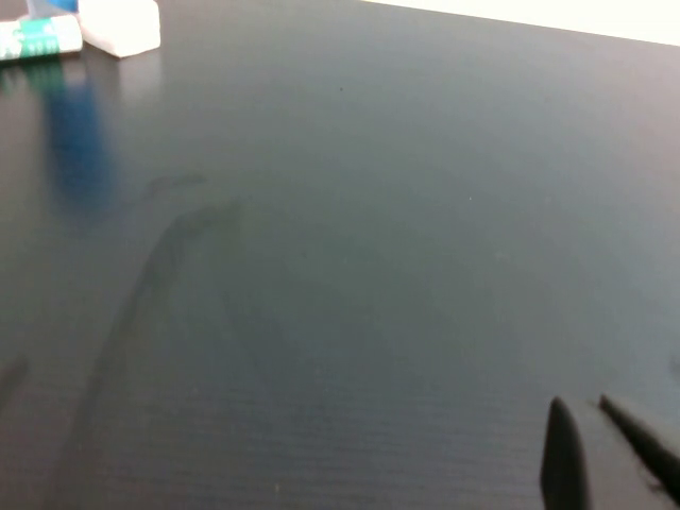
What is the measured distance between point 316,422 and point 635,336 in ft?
0.395

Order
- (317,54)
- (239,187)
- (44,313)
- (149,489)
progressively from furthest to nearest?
(317,54), (239,187), (44,313), (149,489)

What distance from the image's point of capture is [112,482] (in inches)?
6.31

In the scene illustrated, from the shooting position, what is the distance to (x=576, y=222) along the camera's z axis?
0.274 meters

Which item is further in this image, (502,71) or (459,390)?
(502,71)

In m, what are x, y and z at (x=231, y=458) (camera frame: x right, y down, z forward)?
(-0.026, 0.052, 0.170)

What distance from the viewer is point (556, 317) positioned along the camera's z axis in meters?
0.227

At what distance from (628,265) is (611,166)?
0.258 feet

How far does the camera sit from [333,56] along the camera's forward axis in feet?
1.245

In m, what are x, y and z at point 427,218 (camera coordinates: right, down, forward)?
(0.040, -0.018, 0.264)

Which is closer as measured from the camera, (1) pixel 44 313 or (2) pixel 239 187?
(1) pixel 44 313

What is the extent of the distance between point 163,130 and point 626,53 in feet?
1.054

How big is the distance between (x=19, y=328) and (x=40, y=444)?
4.3 centimetres

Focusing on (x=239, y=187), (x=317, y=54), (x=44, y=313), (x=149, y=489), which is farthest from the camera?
(x=317, y=54)

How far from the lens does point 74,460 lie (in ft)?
0.536

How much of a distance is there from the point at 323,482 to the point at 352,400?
2.8 centimetres

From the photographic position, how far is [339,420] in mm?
183

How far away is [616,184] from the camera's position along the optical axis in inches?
11.94

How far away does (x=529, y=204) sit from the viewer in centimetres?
28.0

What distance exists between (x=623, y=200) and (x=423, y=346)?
14.4cm

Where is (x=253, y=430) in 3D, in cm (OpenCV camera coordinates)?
(-2.1, 4.6, 17.7)

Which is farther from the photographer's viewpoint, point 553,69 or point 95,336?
point 553,69

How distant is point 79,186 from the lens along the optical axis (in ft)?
0.825
